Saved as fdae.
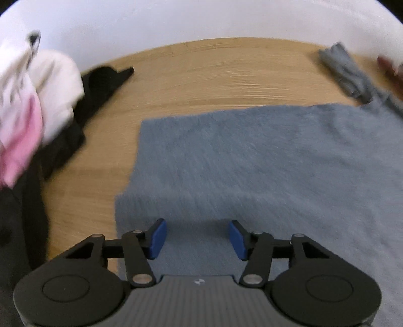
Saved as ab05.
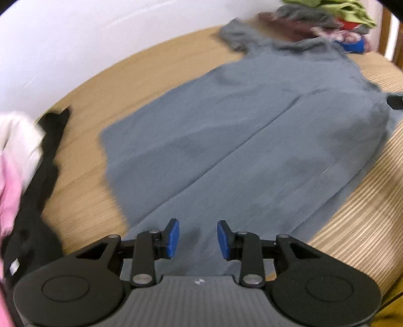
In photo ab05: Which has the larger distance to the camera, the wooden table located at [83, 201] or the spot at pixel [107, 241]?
wooden table located at [83, 201]
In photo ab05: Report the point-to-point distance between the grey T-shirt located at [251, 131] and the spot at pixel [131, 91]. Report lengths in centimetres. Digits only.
31.4
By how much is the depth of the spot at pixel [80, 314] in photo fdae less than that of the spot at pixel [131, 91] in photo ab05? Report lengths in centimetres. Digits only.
37.1
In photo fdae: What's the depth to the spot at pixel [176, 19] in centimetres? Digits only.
39.4
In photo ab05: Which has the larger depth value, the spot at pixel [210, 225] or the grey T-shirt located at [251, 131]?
grey T-shirt located at [251, 131]
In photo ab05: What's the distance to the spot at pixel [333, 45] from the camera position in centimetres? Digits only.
31.6
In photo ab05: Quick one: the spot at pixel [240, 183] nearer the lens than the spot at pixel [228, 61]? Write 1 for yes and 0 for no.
1
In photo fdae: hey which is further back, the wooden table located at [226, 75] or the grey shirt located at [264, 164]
wooden table
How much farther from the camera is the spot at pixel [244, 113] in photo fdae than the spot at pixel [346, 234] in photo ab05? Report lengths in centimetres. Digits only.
8.0
